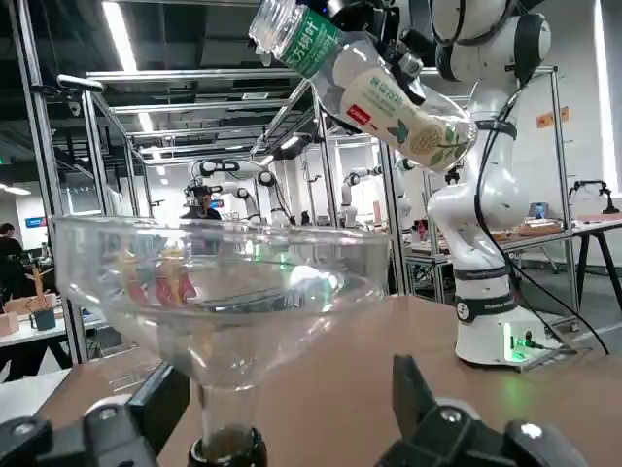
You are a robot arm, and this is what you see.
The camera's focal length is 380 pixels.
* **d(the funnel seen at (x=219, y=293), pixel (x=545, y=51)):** 775 mm
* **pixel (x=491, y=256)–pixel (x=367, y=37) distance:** 577 mm
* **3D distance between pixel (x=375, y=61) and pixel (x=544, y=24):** 456 mm
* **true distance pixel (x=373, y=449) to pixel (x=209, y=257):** 591 mm
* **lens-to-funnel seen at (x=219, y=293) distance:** 107 mm
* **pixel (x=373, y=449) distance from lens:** 586 mm
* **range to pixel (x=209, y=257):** 108 mm
